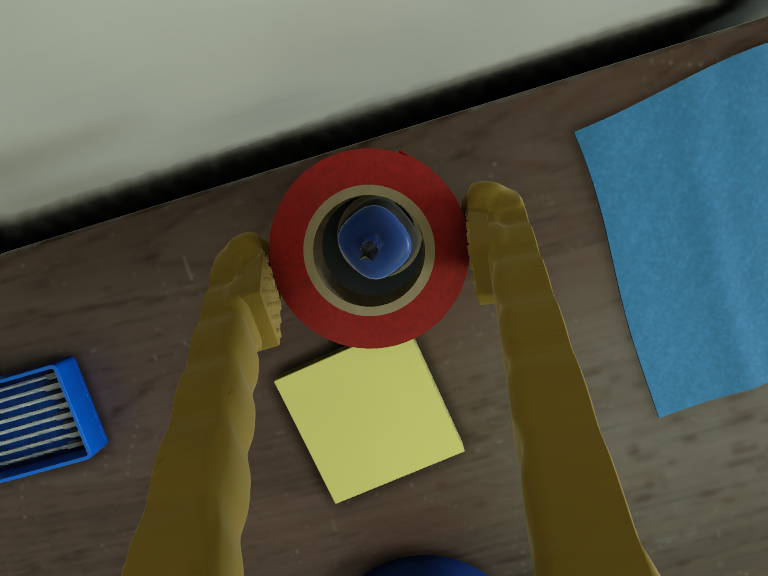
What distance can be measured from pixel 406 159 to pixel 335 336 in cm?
5.9

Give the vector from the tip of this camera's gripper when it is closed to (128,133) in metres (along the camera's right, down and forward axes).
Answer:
(-0.090, -0.043, 0.024)

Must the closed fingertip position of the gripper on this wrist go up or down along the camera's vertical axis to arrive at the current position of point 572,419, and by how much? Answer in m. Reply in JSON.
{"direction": "down", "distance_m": 0.033}

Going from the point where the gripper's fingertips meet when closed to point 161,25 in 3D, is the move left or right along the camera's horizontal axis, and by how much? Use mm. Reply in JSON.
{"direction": "left", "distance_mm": 45}

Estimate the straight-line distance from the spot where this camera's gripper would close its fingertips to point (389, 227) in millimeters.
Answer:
37

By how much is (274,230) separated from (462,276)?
2.35 inches

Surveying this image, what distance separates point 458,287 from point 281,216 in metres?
0.059

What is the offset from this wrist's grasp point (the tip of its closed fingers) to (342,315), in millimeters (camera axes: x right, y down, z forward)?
(-9, 23, -5)

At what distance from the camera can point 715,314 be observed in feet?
0.895

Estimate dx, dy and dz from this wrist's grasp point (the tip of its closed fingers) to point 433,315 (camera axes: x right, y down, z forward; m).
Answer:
(0.020, 0.023, -0.006)

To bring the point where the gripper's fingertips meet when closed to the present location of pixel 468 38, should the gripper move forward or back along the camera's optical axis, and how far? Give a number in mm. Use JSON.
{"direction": "forward", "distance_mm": 33}

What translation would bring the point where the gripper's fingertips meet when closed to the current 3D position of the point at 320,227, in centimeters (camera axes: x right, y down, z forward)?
(-1.6, -0.5, -0.4)

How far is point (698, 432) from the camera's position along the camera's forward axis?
0.285m

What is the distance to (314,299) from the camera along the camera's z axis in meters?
0.167

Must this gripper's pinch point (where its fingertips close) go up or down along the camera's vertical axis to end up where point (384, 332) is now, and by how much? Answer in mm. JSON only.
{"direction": "down", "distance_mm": 28}

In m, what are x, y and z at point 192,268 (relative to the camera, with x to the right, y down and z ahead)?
(-0.101, -0.010, 0.279)

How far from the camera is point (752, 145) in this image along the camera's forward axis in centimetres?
25.9

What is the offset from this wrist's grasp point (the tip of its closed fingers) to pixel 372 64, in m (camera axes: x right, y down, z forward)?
(0.000, -0.071, 0.029)

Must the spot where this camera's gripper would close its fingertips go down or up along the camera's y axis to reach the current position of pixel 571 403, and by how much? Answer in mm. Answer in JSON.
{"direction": "down", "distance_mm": 32}

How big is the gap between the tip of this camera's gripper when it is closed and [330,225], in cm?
8.6
